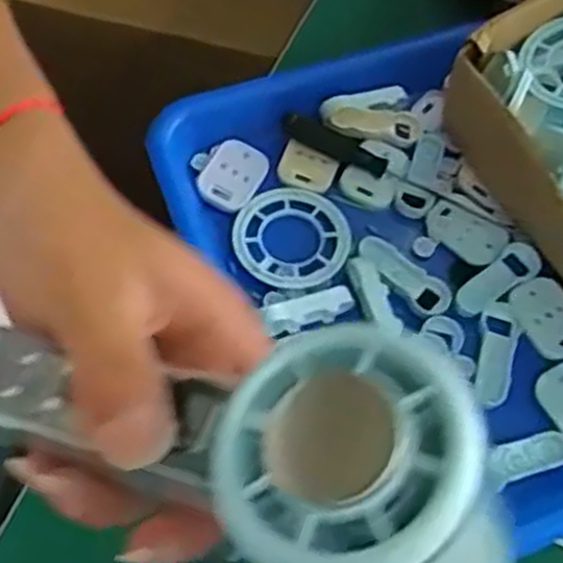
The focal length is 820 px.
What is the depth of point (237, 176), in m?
0.431
